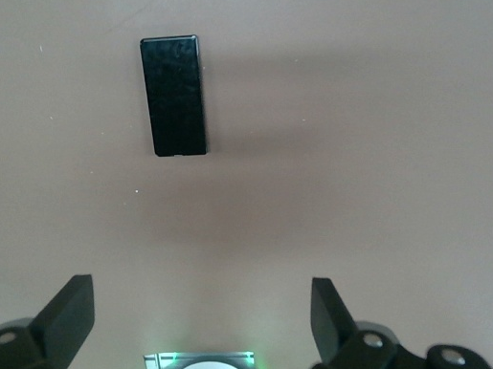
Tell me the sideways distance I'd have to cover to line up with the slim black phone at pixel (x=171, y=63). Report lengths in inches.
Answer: That's 2.3 inches left.
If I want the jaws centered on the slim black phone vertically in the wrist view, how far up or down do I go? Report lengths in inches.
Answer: Just 5.3 inches up.
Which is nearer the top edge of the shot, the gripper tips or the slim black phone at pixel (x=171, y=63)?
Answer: The slim black phone at pixel (x=171, y=63) is closer to the top edge than the gripper tips.
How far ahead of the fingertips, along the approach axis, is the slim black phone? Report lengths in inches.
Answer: 12.6 inches from the fingertips.
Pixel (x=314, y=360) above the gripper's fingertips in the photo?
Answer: No.
